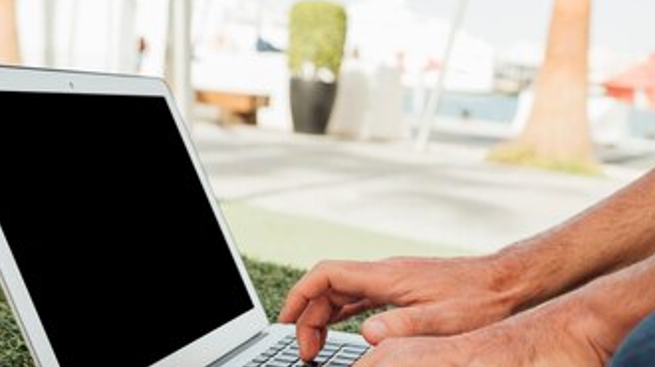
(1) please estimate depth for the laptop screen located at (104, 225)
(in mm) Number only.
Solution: 824
